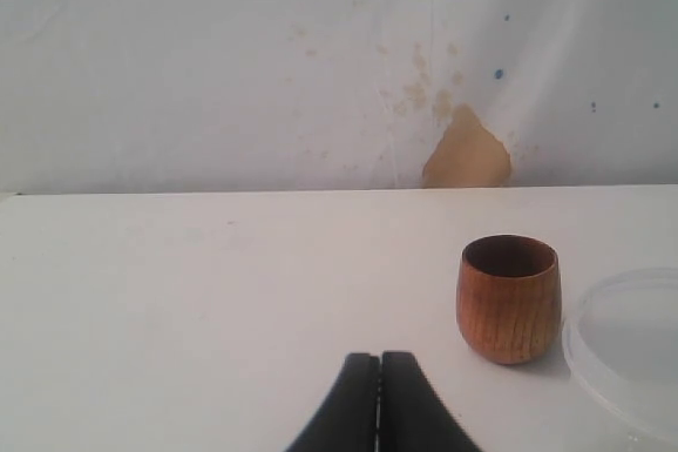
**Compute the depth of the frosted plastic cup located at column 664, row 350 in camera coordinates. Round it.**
approximately 16in

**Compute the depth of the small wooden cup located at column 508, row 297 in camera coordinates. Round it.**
approximately 15in

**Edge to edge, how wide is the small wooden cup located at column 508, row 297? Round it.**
approximately 3in

